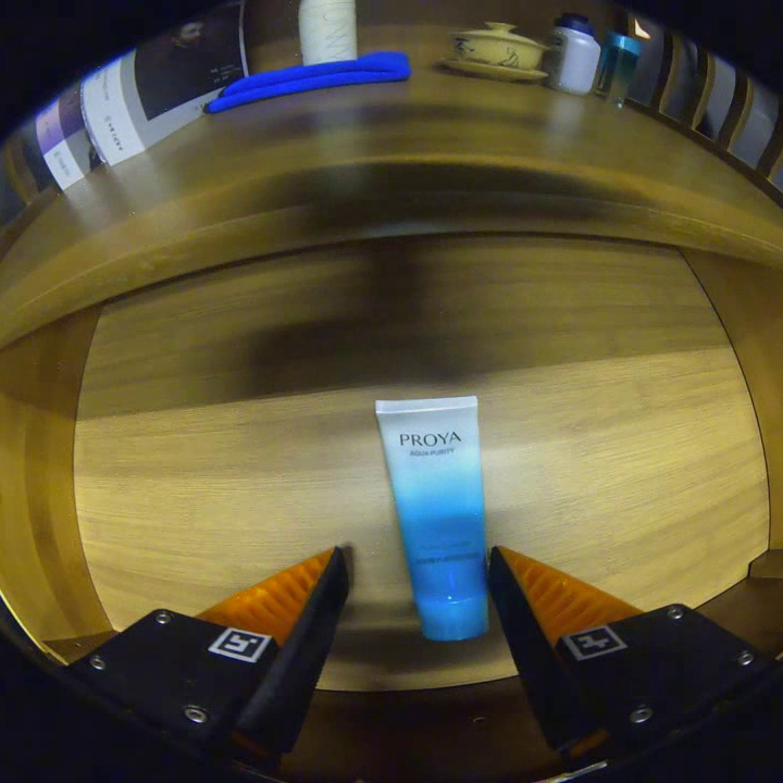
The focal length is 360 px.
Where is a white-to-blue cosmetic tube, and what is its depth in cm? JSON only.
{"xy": [436, 512], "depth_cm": 13.9}
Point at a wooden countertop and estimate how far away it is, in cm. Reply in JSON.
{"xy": [406, 141], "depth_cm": 8.0}
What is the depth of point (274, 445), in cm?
16.4
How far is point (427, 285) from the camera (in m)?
0.188
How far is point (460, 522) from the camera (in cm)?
13.8
